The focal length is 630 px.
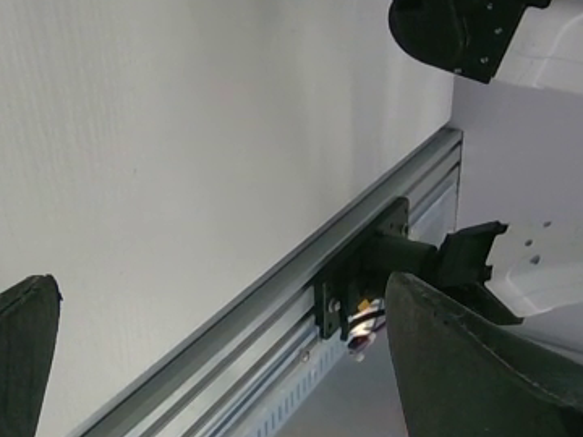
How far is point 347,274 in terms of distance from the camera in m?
0.60

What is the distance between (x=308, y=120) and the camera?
1.617 feet

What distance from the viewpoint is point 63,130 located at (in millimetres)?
284

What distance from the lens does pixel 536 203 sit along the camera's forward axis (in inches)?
34.49

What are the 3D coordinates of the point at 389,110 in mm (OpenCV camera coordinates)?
(95, -106, 638)

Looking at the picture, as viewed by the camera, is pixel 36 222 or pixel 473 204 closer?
pixel 36 222

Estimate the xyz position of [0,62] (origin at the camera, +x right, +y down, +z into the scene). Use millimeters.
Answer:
(-120, -64, 247)

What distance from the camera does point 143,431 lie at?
38.9 cm

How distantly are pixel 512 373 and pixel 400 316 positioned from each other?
0.158 ft

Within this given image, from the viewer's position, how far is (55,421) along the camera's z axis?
1.050 feet

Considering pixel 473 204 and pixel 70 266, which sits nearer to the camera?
pixel 70 266

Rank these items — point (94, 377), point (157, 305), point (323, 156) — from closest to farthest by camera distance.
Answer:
1. point (94, 377)
2. point (157, 305)
3. point (323, 156)

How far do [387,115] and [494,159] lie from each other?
297mm

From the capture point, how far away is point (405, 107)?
2.228 feet

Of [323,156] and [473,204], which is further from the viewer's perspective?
[473,204]

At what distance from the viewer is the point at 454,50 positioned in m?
0.34

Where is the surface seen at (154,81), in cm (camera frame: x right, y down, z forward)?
(-7.3, -7.3, 33.0)

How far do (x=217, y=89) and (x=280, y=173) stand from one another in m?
0.11

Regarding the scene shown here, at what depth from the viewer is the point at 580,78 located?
35.0cm

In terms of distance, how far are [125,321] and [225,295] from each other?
10.2 cm

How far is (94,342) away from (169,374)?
3.21 inches

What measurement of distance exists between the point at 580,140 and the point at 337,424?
45.5 centimetres

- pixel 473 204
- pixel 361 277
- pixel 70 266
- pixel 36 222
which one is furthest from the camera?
pixel 473 204
